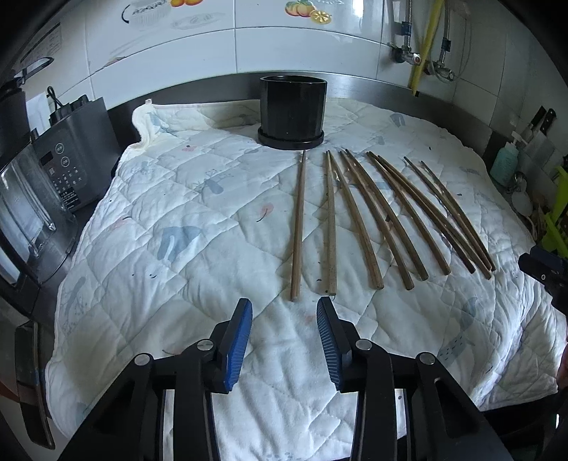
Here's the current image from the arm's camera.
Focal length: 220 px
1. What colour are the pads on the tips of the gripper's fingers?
Blue
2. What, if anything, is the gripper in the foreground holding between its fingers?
The gripper isn't holding anything.
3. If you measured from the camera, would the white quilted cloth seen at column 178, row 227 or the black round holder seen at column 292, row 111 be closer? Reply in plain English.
Comparing the white quilted cloth seen at column 178, row 227 with the black round holder seen at column 292, row 111, the nearer to the camera is the white quilted cloth.
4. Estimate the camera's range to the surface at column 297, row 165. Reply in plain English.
The surface at column 297, row 165 appears at a camera distance of 11.0 inches.
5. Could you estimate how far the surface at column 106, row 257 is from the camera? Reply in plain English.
The distance from the camera to the surface at column 106, row 257 is 6.9 inches.
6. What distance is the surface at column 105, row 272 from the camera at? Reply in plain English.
The surface at column 105, row 272 sits 6.4 inches from the camera.
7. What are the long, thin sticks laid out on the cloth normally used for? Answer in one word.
Eating
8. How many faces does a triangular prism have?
Five faces
